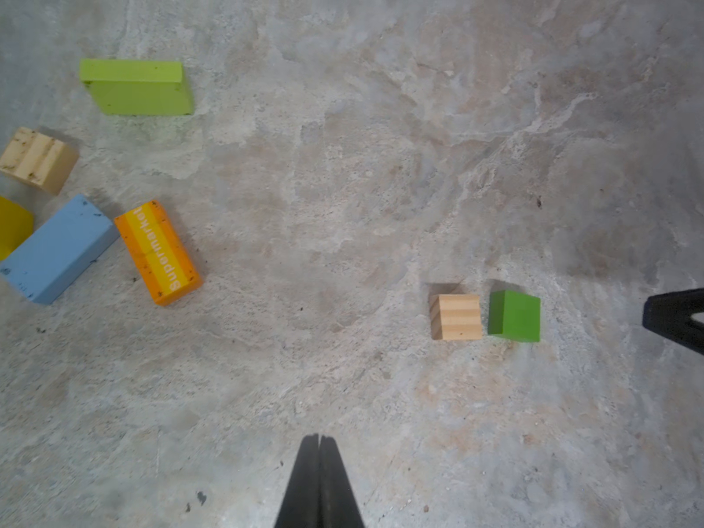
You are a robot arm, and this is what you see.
Query: Would the blue block at [57, 249] have to move rightward in the picture to reach its centre?
Result: yes
Query: If only the left half of the picture were blacked out, would the blue block at [57, 249] be mostly blacked out too?
Result: yes
